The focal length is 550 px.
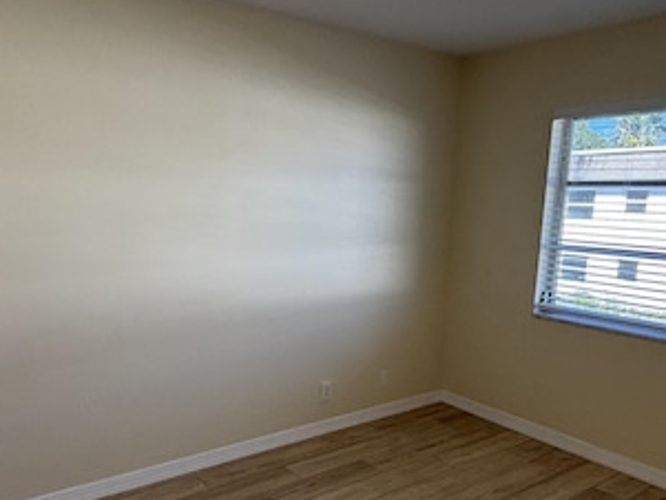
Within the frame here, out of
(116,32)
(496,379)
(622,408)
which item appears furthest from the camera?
(496,379)

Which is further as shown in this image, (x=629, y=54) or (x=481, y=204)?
(x=481, y=204)

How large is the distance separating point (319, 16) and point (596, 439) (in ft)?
9.25

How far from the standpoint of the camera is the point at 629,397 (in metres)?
3.01

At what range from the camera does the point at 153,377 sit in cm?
270

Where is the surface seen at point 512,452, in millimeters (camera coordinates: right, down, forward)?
(1080, 1245, 3203)

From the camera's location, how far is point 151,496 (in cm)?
256

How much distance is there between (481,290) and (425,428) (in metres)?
1.02

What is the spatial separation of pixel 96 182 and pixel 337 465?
192 cm

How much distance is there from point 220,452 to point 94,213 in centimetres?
144

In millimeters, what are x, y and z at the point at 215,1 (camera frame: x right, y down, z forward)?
(-570, -1159, 2834)

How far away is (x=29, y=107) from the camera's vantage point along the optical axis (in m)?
2.34

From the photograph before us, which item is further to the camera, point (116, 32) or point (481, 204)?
point (481, 204)

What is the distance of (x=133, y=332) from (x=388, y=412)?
193 cm

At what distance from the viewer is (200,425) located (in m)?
2.88

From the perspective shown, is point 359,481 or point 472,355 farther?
point 472,355

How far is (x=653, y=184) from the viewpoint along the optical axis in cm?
305

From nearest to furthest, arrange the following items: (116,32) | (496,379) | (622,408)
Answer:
1. (116,32)
2. (622,408)
3. (496,379)

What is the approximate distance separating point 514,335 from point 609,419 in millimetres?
768

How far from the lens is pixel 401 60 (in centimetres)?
361

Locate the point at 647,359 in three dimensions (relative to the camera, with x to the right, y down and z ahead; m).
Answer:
(1.69, 0.62, 2.95)

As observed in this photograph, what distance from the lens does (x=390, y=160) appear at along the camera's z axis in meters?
3.61

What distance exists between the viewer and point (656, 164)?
10.0 feet
